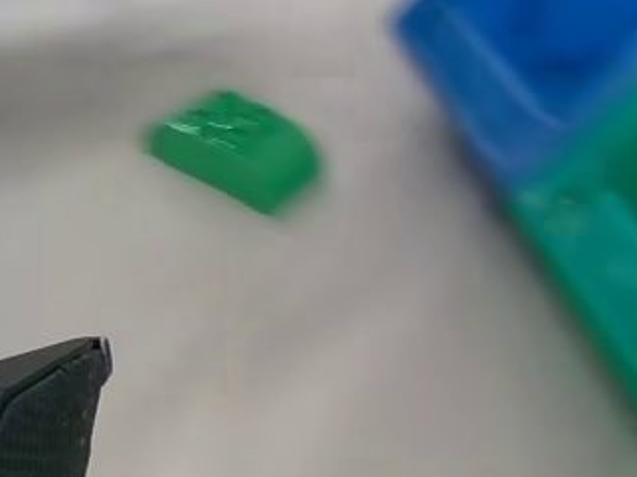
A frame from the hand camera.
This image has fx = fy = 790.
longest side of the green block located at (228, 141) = 5.2 centimeters
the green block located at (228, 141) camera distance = 26.7 centimeters
